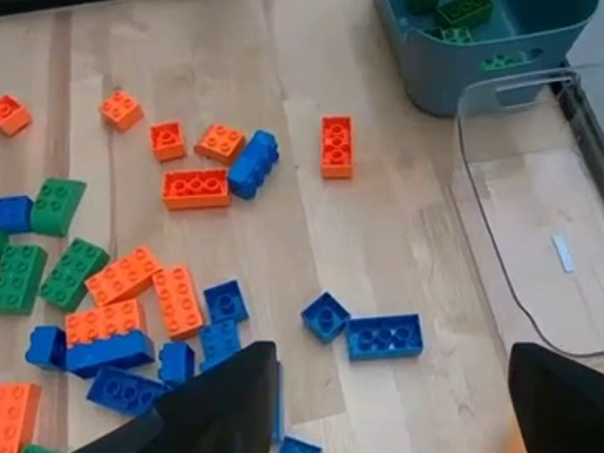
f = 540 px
the blue block at (382, 337) max extent (mm) = 64
the blue block at (382, 337) est. width (mm) = 36
sensor-to-blue block at (382, 337) distance (mm) = 476
